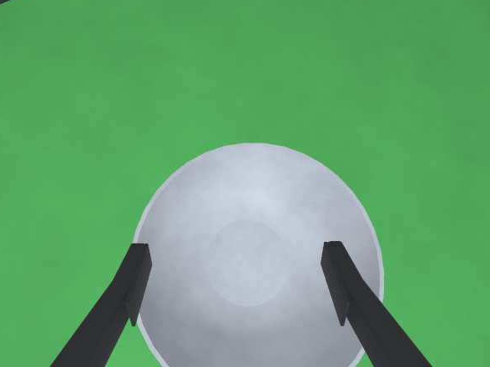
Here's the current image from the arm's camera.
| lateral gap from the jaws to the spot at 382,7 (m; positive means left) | -0.17 |
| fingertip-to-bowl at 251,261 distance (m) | 0.15 |
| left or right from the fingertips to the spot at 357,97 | right |
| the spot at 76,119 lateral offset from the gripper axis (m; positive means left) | +0.15 |
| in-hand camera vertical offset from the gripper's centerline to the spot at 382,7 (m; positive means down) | -0.08 |
